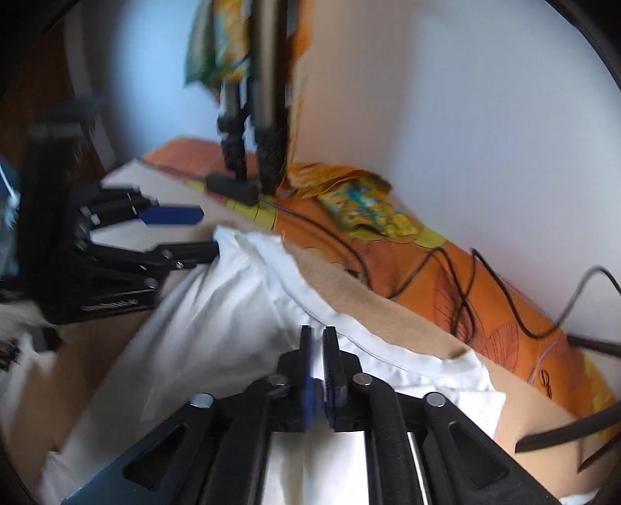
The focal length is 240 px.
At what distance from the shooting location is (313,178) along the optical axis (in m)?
0.216

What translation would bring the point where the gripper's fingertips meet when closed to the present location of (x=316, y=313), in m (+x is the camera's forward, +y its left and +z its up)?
(0.022, 0.000, 0.009)

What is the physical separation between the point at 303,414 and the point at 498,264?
8.54 inches

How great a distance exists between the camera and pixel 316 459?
3.93 inches

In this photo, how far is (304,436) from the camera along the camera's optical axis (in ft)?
0.352

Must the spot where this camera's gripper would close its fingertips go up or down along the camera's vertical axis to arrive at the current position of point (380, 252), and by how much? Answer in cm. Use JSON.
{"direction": "up", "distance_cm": 5.0}

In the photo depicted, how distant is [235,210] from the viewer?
0.705 ft

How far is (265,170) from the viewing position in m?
0.197

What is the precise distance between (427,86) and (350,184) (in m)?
0.114

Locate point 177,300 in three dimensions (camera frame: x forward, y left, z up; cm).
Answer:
(14.9, 9.7, -2.2)

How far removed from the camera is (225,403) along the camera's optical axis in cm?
6.5

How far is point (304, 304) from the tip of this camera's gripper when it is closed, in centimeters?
2.9

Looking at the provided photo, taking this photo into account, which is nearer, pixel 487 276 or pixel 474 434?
pixel 474 434

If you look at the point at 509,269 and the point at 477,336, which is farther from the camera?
the point at 509,269

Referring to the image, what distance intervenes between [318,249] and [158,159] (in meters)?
0.317

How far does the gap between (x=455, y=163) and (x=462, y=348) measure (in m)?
0.139

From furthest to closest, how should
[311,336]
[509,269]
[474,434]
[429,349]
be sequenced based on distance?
[509,269] → [429,349] → [311,336] → [474,434]

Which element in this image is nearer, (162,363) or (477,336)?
(162,363)

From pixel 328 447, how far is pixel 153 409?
0.353ft

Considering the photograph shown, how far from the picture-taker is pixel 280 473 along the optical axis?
0.094m

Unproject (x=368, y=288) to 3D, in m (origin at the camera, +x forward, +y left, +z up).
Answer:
(0.163, -0.037, -0.013)

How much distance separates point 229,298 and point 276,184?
11.4cm

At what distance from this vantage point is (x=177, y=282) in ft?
0.534

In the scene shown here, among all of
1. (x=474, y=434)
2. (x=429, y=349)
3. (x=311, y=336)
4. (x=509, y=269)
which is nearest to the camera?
(x=474, y=434)

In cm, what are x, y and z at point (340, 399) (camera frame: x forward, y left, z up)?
(7.1, -0.9, -4.3)

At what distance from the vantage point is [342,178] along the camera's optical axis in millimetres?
211

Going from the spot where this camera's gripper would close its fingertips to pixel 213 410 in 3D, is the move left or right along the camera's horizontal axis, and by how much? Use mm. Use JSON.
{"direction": "left", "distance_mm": 32}
